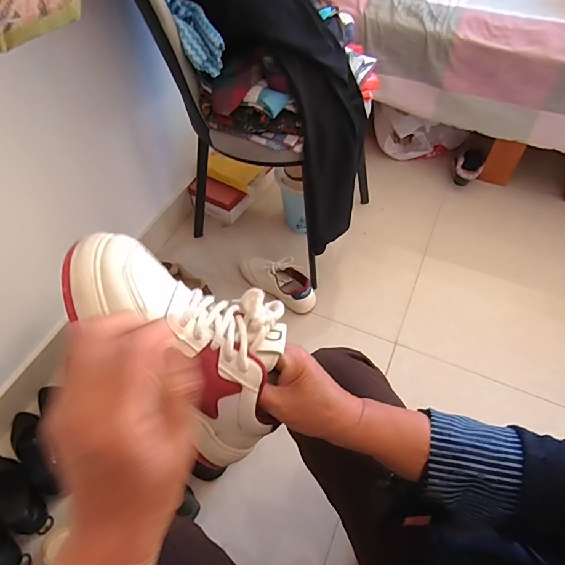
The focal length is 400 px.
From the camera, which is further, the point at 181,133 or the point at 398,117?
the point at 398,117

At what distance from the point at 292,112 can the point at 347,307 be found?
0.627 metres

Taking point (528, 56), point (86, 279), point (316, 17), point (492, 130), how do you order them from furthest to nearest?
point (492, 130) > point (528, 56) > point (316, 17) > point (86, 279)

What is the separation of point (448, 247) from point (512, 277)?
249 millimetres

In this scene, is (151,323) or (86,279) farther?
(86,279)

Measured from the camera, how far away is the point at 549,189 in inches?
53.64

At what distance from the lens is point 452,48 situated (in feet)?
3.845

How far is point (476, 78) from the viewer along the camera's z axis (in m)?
1.240

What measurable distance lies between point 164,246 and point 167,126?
14.16 inches

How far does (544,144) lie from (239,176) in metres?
0.945

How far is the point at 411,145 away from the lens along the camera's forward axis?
152.2 centimetres

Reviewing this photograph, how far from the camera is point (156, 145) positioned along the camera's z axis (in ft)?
3.708

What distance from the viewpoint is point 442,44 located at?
3.886 feet

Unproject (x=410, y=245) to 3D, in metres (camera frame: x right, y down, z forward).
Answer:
(0.445, -0.129, 1.386)

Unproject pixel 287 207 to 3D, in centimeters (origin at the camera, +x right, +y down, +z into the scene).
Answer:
(1.5, -23.7, 125.7)

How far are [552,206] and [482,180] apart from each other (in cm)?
25.3

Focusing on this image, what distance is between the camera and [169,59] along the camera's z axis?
789 mm

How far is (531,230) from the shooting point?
133.0cm

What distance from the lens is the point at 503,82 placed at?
121.8 cm

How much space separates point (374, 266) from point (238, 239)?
1.479 feet

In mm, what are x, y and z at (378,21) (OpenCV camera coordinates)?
(286, -779, 1193)

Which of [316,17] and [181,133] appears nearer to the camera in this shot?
[316,17]

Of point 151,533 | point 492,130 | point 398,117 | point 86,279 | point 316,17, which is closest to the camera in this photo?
point 151,533
